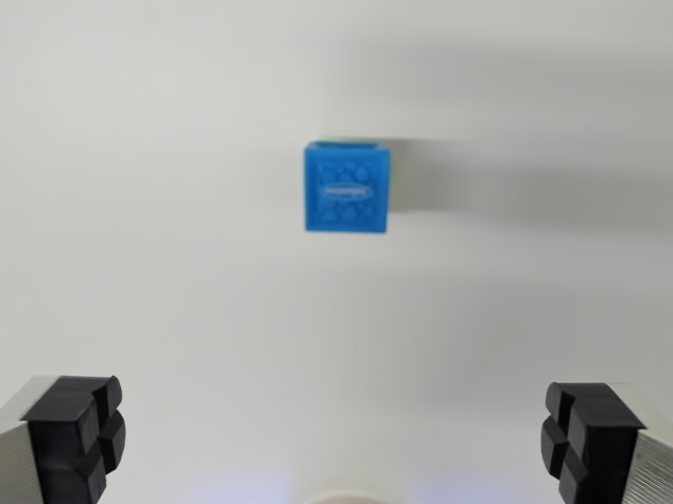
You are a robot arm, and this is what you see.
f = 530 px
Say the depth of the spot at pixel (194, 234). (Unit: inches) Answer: About 17.8 in
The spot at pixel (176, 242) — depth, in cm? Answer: About 45.3 cm
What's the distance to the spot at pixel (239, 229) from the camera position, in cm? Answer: About 45.0 cm
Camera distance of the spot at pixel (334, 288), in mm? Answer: About 463 mm
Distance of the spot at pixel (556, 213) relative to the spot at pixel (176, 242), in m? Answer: About 0.319 m
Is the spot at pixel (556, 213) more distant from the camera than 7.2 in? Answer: Yep
